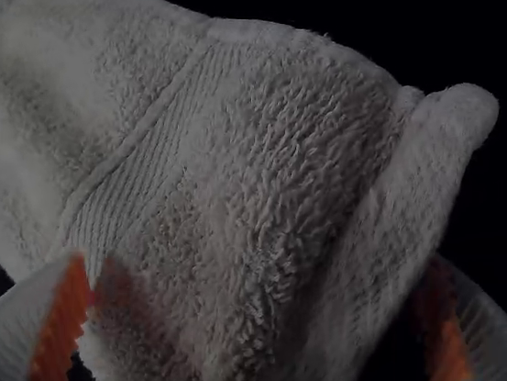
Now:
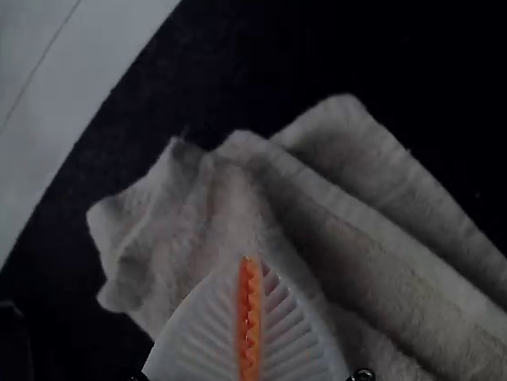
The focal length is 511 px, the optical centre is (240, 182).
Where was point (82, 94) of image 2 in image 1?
out of view
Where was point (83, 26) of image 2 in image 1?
out of view
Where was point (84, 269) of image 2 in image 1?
out of view
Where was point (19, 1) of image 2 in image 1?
out of view
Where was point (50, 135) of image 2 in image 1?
out of view
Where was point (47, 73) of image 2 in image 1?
out of view
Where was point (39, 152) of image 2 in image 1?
out of view
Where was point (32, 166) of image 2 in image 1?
out of view
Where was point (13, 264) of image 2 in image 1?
out of view
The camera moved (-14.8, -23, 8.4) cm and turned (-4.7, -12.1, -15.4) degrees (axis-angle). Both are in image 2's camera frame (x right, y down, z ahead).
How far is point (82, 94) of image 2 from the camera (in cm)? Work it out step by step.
Same point in image 1: out of view, so can't triangulate
Depth by eye ≈ 42.1 cm
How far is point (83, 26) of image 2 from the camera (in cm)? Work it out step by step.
Same point in image 1: out of view, so can't triangulate
Depth by eye ≈ 46.7 cm
